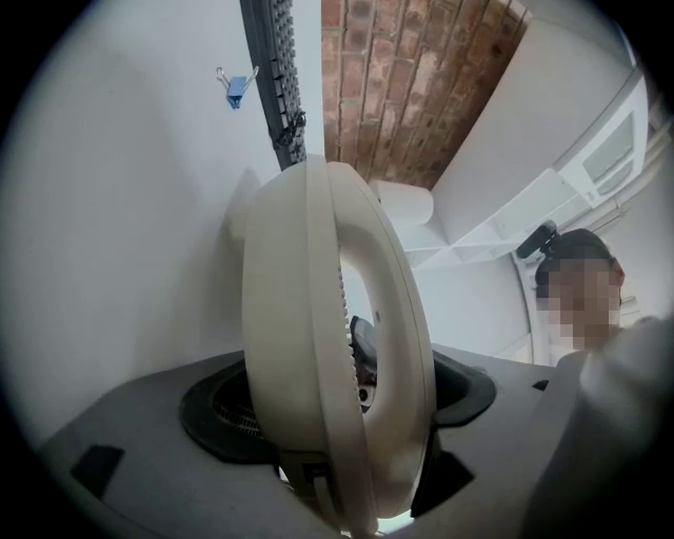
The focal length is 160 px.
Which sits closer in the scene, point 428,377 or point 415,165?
point 428,377

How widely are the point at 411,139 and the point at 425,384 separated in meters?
0.621

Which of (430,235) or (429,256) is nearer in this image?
(430,235)

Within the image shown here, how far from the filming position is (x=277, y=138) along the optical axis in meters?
0.182

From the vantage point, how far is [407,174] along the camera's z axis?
56.1cm

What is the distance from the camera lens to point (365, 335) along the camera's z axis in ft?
0.612

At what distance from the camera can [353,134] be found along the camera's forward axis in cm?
39.5

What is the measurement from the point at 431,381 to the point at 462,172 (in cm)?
59.6

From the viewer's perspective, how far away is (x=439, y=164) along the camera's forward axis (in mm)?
507

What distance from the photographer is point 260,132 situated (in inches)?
5.73

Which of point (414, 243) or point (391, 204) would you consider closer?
point (391, 204)

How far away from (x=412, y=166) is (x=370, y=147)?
0.196 meters

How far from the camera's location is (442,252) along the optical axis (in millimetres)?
569

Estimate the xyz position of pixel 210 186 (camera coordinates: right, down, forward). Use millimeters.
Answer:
(-86, -53, 81)

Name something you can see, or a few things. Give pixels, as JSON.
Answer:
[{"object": "telephone", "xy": [316, 347]}]

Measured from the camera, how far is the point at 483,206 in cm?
34.6

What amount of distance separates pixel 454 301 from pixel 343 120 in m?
1.219

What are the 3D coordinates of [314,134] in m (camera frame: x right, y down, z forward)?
(-0.062, -0.314, 0.307)
